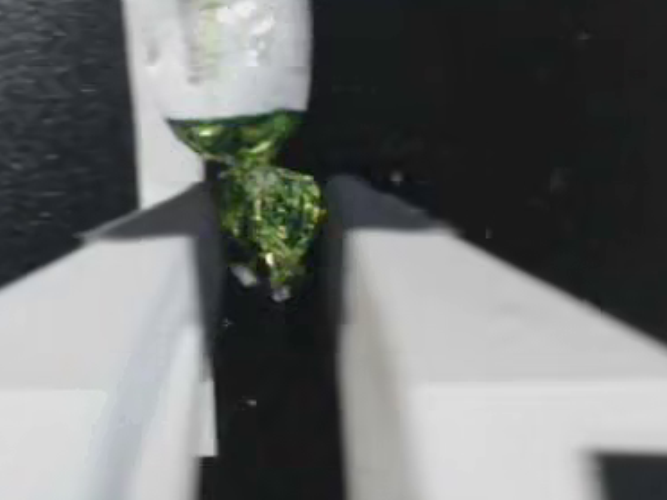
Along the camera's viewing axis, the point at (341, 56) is 145 millimeters out.
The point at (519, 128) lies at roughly 149 millimeters from the camera.
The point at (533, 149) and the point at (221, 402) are 54 millimeters apart.
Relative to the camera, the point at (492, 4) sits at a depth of 145 millimeters.
